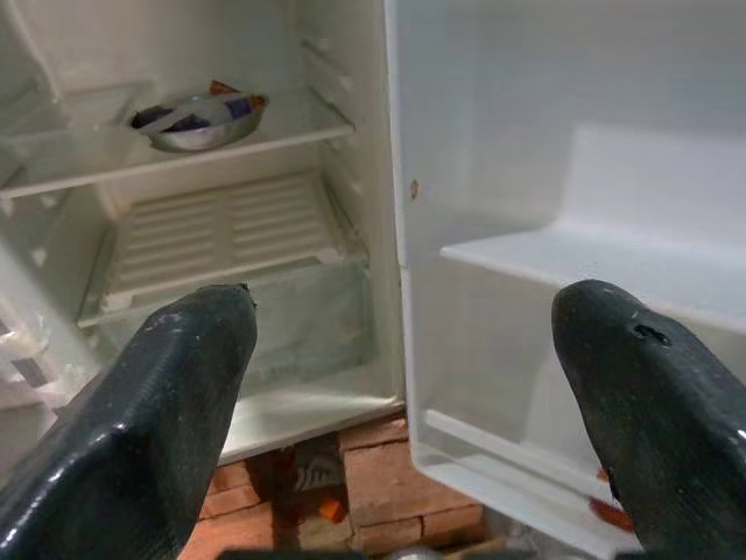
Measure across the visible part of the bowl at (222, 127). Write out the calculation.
Real size ≈ 12.4 cm
Edge pixels: (159, 148), (261, 115)
Size in the image = √((261 − 159)² + (148 − 115)²) = 107 px
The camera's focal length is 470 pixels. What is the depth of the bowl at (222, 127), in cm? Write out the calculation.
Distance from the camera = focal length × real size ÷ size in the image = 470 × 12.4 ÷ 107 = 54.5 cm
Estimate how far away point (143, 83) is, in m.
0.718
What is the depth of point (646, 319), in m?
0.075
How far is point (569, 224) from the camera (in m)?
0.411
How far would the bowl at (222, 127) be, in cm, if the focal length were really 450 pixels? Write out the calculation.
Distance from the camera = focal length × real size ÷ size in the image = 450 × 12.4 ÷ 107 = 52.1 cm
